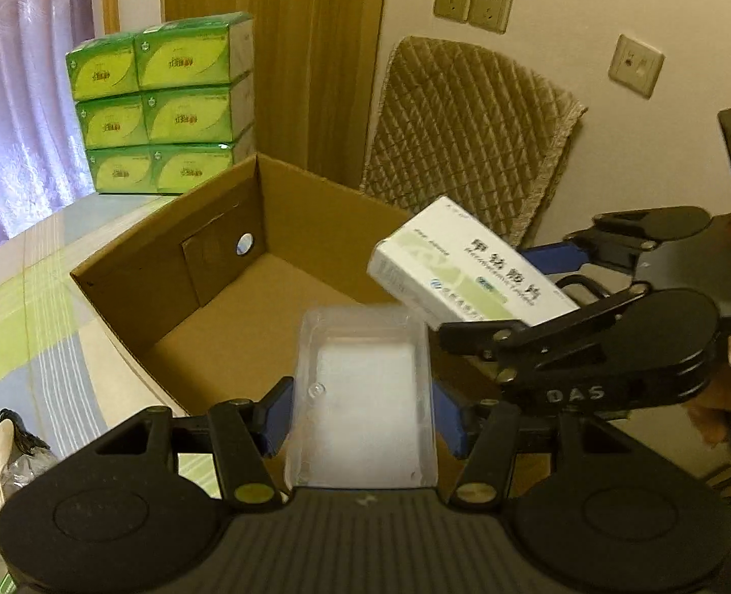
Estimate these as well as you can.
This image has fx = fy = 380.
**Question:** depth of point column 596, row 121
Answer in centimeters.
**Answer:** Close to 53.2 centimeters.

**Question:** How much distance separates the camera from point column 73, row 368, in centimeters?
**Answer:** Roughly 30.3 centimeters from the viewpoint.

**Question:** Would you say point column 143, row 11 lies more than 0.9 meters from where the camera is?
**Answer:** no

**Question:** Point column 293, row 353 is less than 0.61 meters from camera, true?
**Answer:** yes

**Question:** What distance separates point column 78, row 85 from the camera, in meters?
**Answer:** I'd say 0.356 meters.

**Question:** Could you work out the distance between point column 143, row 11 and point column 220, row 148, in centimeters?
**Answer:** ~38.0 centimeters

